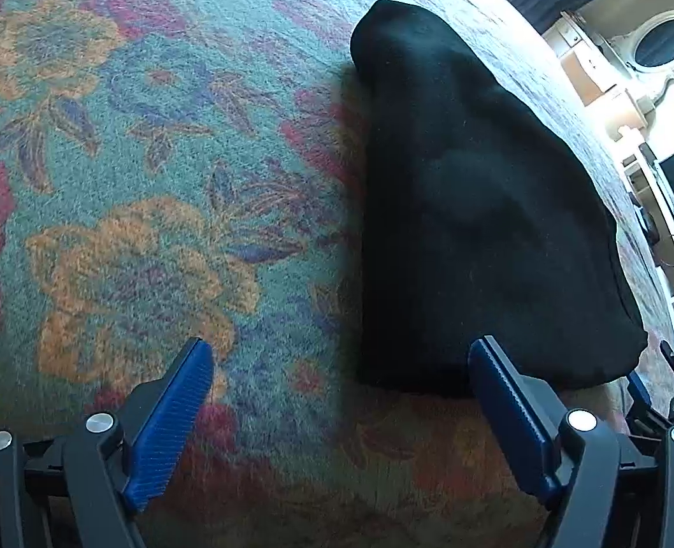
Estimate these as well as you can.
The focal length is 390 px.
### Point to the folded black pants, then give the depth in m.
x=480, y=208, 0.161 m

